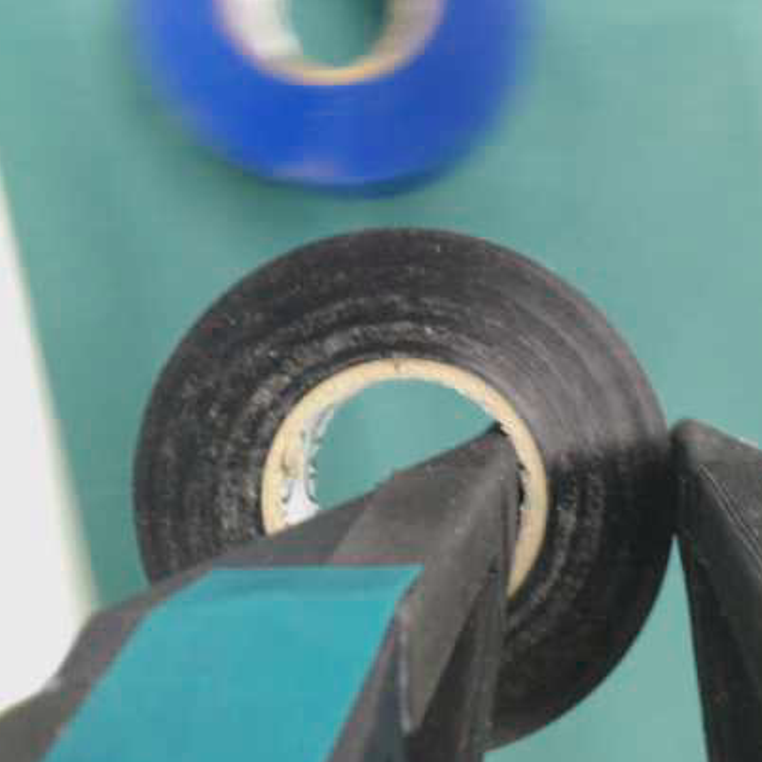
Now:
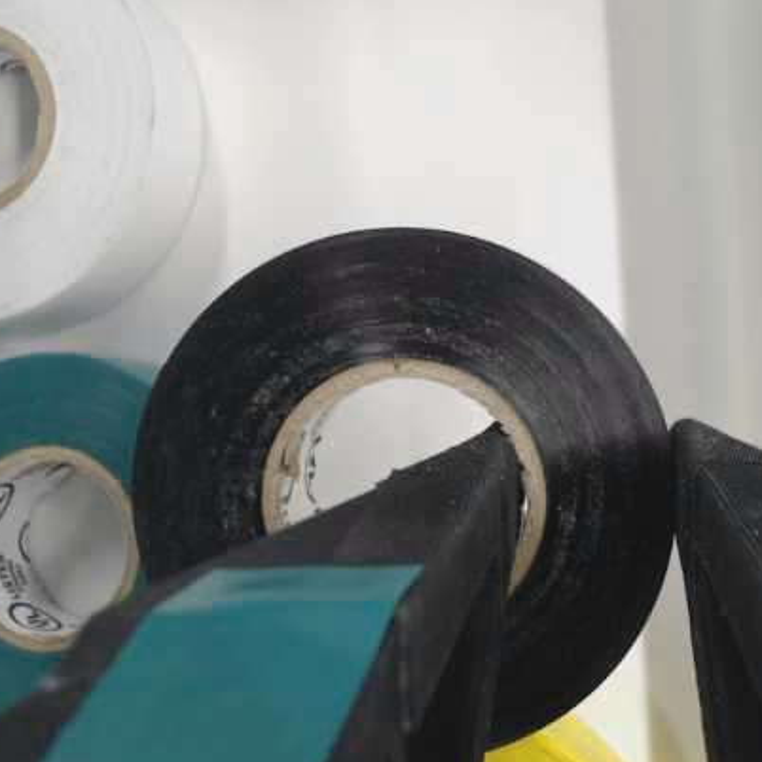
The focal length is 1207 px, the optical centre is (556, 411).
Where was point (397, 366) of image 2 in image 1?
moved
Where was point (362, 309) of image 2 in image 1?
moved
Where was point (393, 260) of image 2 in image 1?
moved
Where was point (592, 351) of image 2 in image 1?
moved
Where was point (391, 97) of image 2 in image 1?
out of view
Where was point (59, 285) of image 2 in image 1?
out of view
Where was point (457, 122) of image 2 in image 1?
out of view
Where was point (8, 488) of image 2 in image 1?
out of view
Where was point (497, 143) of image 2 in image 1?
out of view
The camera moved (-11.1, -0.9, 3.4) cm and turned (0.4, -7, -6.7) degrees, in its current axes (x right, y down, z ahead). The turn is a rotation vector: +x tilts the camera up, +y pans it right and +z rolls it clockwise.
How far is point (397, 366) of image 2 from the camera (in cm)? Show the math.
Match in image 1: it moved, so can't triangulate
Depth ≈ 14.2 cm
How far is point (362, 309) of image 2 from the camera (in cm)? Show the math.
Match in image 1: it moved, so can't triangulate
Depth ≈ 14.1 cm
